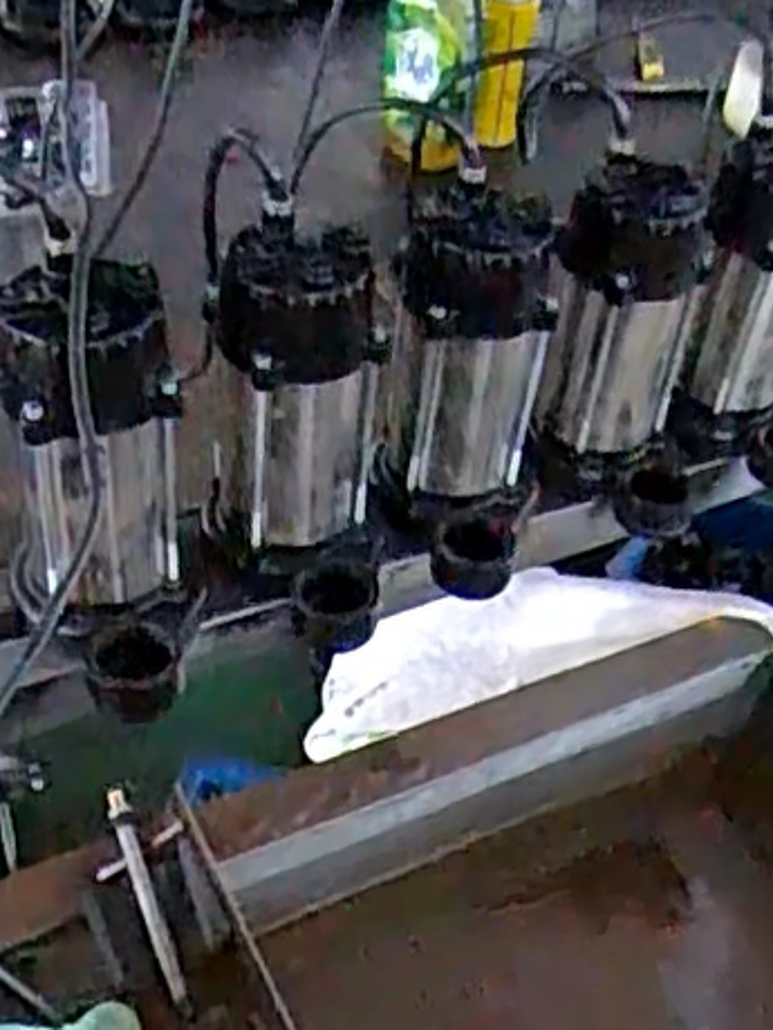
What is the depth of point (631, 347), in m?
0.837
